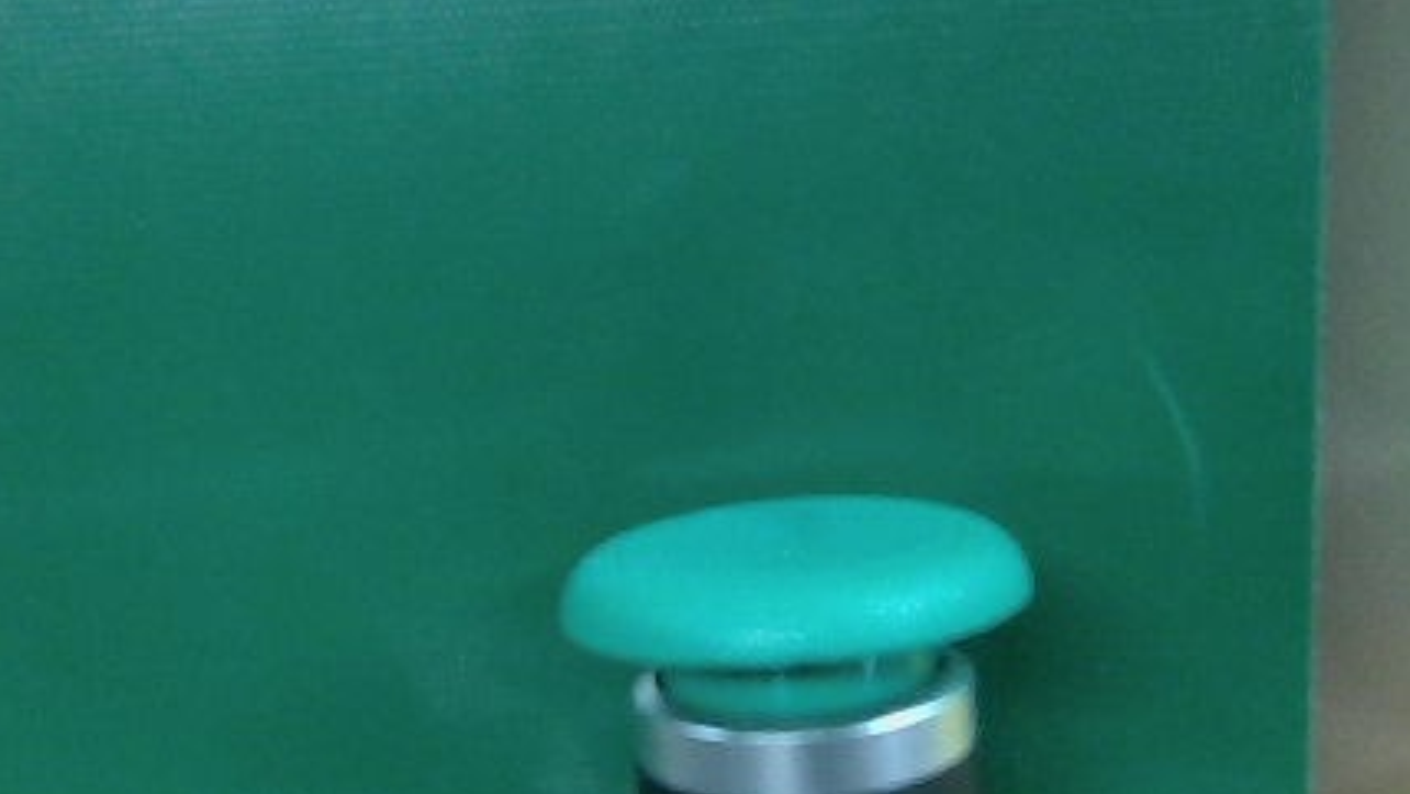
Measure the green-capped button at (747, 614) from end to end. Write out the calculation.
Real size: about 4.2 cm
Opposite edges: (566, 632), (1029, 586)
Size in pixels = sqrt((1029 - 566)^2 + (632 - 586)^2) = 465 px
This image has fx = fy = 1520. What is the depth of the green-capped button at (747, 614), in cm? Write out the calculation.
Distance from the camera = focal length * real size / size in pixels = 1520 * 4.2 / 465 = 13.7 cm
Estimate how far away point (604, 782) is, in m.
0.154
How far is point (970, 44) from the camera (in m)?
0.140
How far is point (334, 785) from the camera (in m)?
0.154
